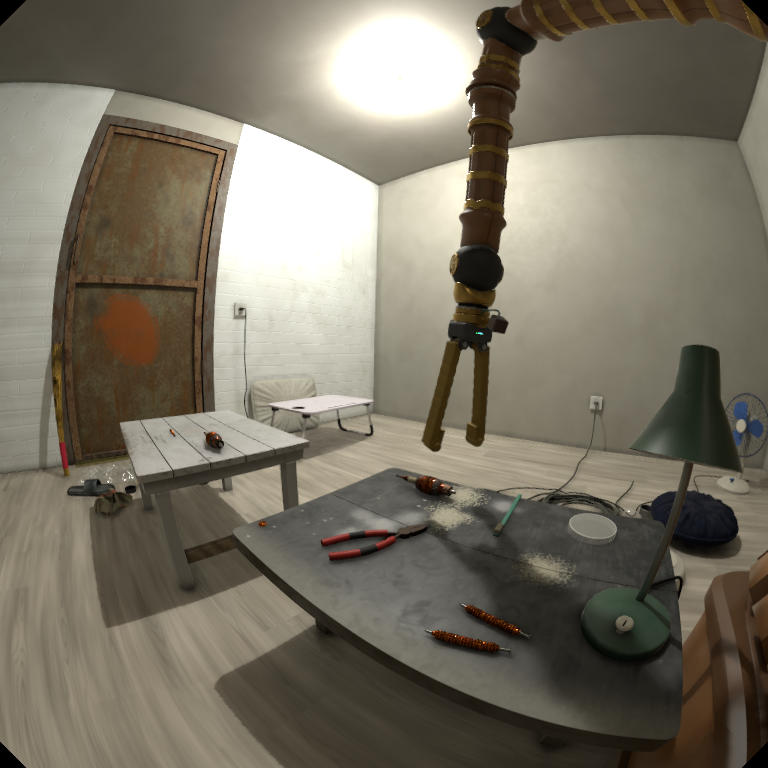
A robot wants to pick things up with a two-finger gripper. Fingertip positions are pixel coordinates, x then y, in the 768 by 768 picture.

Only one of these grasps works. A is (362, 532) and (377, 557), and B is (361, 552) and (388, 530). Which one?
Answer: A

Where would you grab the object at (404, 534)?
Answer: [[367, 528], [396, 553]]

